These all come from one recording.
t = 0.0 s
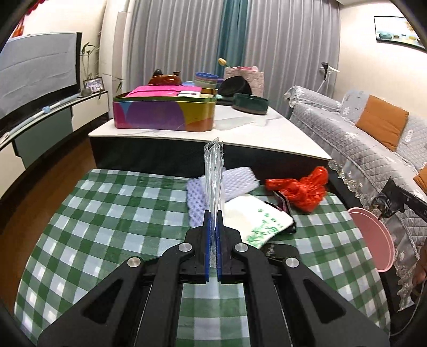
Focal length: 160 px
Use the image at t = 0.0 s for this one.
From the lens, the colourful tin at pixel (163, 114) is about 321 millimetres away.
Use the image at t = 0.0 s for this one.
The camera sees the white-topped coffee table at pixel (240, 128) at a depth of 398 millimetres.
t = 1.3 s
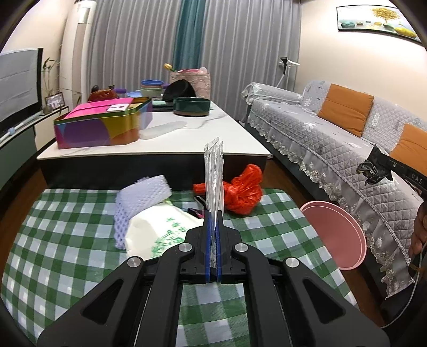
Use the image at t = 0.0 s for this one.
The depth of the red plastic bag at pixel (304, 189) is 299 millimetres.
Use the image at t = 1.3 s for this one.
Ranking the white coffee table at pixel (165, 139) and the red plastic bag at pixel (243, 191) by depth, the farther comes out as the white coffee table.
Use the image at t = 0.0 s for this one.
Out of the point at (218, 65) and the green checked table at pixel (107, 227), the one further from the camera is the point at (218, 65).
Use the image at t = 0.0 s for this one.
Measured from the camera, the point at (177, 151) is 330 millimetres away.
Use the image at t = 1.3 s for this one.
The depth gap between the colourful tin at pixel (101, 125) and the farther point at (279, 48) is 1423 millimetres.
